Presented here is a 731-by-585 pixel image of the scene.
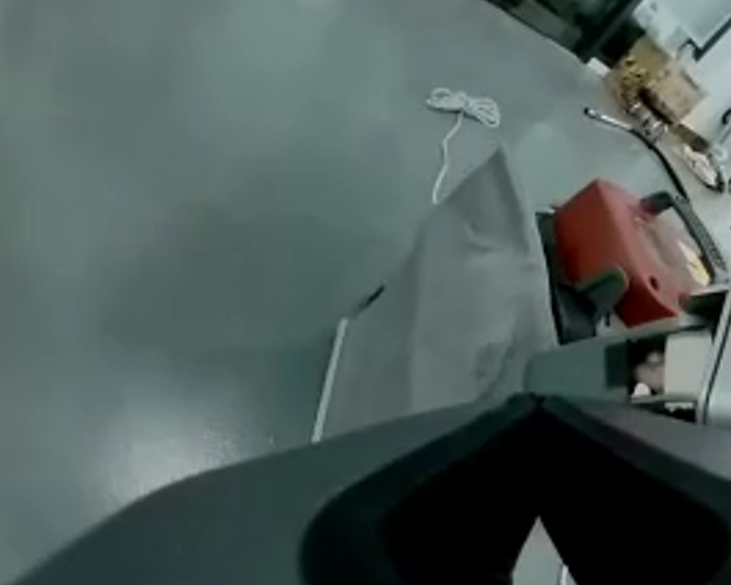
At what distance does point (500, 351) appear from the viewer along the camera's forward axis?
0.875 feet

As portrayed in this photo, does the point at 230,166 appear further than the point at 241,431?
Yes

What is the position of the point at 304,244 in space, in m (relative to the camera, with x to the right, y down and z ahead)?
(-0.103, -0.079, 0.737)

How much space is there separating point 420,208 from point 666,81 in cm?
251.4

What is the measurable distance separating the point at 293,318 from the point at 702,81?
10.870ft

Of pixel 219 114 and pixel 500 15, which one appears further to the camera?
pixel 500 15

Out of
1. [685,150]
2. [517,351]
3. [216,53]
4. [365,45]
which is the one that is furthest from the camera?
[685,150]

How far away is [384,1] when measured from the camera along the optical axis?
1450mm

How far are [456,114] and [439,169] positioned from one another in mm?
307

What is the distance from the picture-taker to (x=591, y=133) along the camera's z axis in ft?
5.385

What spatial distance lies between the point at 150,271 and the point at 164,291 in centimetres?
3.6

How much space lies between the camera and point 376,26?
129.3 centimetres

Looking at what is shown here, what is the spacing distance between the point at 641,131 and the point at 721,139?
1.479m

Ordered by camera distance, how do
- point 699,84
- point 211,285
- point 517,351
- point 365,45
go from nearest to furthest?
point 517,351
point 211,285
point 365,45
point 699,84

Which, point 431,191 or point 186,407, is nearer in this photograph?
point 186,407

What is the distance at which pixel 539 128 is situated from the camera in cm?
138.7

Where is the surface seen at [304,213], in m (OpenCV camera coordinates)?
(-0.110, -0.136, 0.767)

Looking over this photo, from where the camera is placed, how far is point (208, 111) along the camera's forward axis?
0.808 metres

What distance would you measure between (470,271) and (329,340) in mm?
386

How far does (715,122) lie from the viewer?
2.588 m

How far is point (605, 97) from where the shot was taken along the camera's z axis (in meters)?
2.202

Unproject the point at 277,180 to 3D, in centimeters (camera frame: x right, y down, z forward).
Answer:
(-16.9, -19.9, 78.7)

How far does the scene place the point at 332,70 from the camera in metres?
1.039
